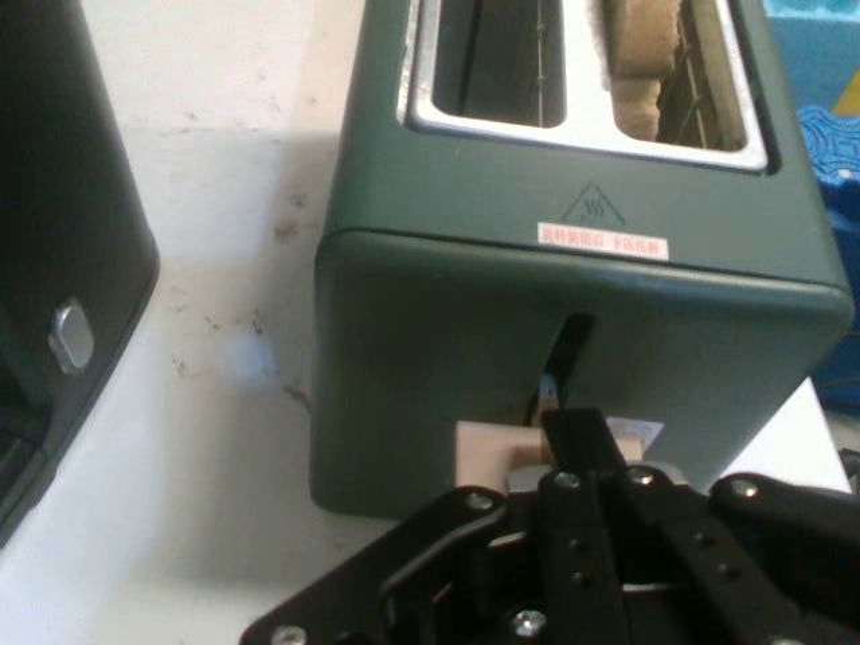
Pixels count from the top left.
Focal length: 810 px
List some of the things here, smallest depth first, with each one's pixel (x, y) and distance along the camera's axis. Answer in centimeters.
1. green toaster: [493, 227]; 18.4 cm
2. bread slice: [642, 35]; 20.7 cm
3. blue plastic basket: [819, 40]; 100.7 cm

